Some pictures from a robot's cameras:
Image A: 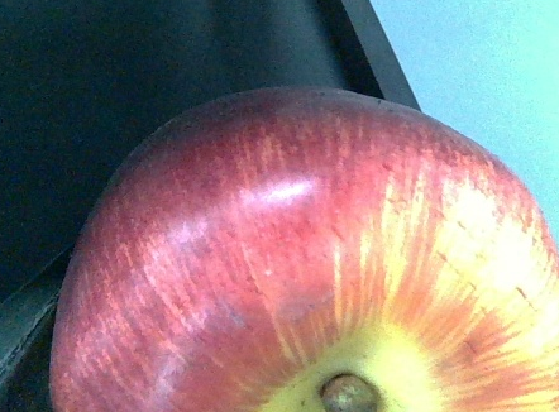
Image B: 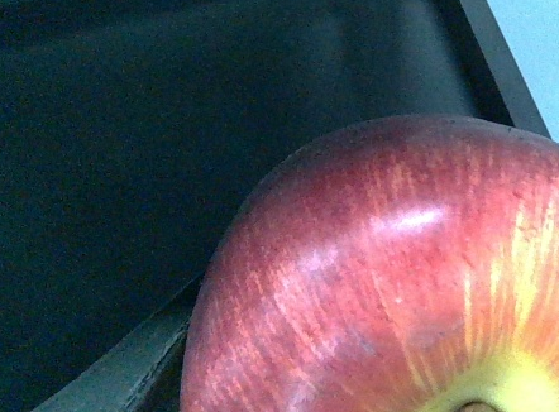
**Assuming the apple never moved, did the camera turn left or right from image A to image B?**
left

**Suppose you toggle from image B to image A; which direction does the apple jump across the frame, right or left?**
left

